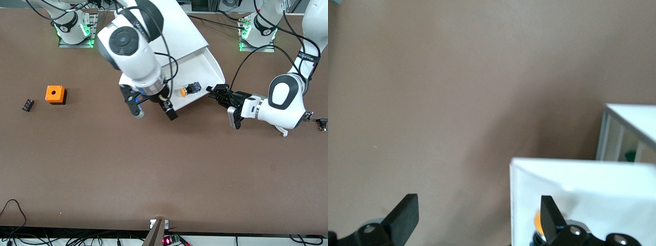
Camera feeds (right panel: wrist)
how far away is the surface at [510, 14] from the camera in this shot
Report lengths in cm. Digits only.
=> 38.6
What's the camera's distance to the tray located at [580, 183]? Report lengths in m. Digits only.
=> 0.217
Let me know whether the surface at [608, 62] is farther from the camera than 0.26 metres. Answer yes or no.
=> Yes
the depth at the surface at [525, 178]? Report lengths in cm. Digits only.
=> 23.6
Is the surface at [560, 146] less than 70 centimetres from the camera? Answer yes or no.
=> Yes
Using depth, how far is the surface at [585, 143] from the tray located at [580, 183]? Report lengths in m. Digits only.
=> 0.252
